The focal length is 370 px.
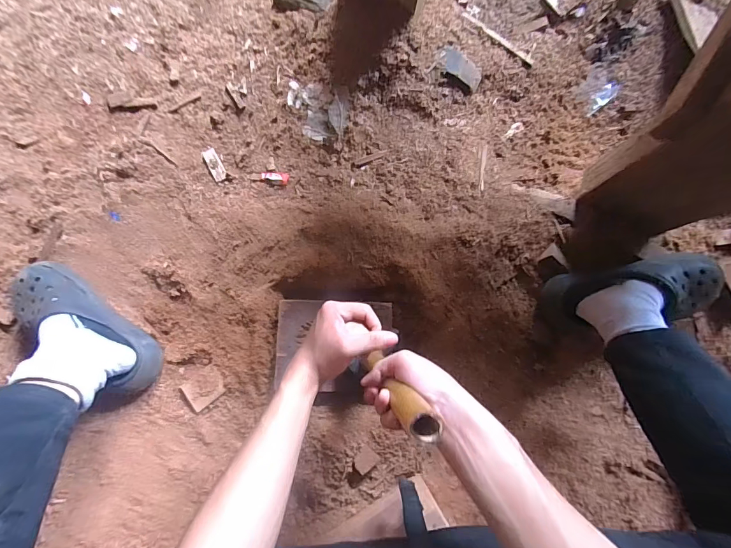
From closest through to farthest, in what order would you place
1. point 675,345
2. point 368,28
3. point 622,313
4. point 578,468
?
point 675,345 → point 622,313 → point 578,468 → point 368,28

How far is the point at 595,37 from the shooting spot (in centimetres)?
74.8

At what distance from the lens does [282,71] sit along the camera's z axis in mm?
681

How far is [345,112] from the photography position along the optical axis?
0.670 metres

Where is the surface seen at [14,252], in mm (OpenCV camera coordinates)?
(-592, -36, 629)

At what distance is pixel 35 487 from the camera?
0.356m

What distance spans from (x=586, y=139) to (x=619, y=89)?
136 millimetres

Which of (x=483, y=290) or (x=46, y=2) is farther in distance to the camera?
(x=46, y=2)

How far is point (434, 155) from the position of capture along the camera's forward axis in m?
0.672

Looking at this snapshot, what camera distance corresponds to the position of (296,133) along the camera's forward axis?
66.4cm

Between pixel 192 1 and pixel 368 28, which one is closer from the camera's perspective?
pixel 368 28

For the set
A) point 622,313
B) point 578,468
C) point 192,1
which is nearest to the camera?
point 622,313

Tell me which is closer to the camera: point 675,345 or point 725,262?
point 675,345

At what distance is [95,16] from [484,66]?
0.740 m

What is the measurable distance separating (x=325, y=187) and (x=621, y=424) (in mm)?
621

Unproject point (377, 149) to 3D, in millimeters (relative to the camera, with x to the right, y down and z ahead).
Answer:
(22, -224, 670)

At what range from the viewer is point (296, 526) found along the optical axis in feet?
1.890

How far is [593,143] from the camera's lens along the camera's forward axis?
2.403ft

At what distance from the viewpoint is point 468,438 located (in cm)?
31.5

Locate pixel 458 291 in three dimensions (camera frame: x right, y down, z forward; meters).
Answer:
(0.152, 0.028, 0.612)

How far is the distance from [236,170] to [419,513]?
592 mm

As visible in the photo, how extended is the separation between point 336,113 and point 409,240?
0.869 feet

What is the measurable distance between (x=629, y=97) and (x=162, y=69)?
2.992 ft
